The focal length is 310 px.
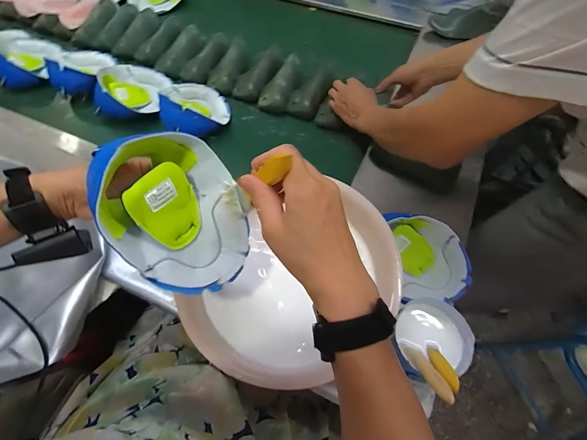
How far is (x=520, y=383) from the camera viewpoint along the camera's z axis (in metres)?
1.096

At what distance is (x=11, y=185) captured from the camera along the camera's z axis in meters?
0.317

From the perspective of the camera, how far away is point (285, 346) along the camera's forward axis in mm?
428

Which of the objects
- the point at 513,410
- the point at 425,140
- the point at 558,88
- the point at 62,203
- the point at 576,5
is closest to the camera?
the point at 576,5

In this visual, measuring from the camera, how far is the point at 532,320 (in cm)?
115.8

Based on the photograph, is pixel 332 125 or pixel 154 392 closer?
pixel 154 392

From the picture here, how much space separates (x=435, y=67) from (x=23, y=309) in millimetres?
854

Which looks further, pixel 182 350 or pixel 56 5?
pixel 56 5

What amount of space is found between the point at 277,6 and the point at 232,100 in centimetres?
50.1

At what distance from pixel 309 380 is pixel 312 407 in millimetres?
256

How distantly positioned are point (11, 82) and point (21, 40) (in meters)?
0.162

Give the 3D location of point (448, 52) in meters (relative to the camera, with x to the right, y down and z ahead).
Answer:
(0.298, -0.323, 0.595)

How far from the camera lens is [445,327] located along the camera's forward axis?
43.2 centimetres

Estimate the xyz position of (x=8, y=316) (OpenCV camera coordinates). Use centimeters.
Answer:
(-46.0, 15.6, 50.0)

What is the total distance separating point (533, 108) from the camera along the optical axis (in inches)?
12.29

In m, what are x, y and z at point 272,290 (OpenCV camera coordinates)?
(-0.032, 0.108, 0.472)

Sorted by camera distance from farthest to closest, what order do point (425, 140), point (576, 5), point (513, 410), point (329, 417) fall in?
1. point (513, 410)
2. point (329, 417)
3. point (425, 140)
4. point (576, 5)

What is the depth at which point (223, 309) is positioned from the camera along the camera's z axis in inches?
17.43

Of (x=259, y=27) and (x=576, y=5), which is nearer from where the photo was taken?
(x=576, y=5)

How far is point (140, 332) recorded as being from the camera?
23.43 inches

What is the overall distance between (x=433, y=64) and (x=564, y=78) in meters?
0.392

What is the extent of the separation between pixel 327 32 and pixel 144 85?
23.65 inches

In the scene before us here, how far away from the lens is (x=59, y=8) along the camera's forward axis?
3.185ft
